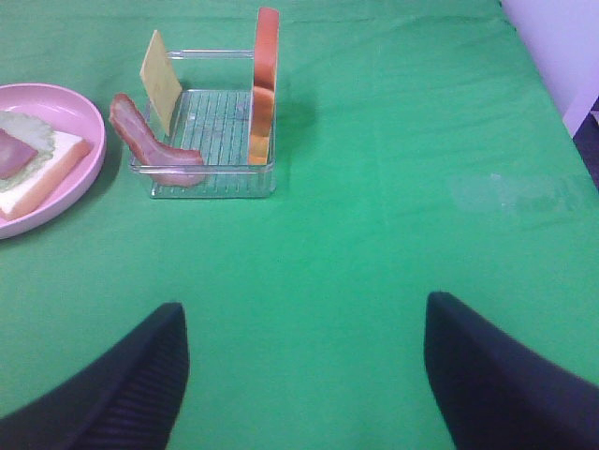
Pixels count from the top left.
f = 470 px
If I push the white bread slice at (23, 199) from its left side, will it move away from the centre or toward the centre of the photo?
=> Toward the centre.
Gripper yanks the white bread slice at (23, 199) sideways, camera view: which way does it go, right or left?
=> Right.
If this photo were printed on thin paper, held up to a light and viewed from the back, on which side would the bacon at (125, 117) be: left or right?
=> Right.
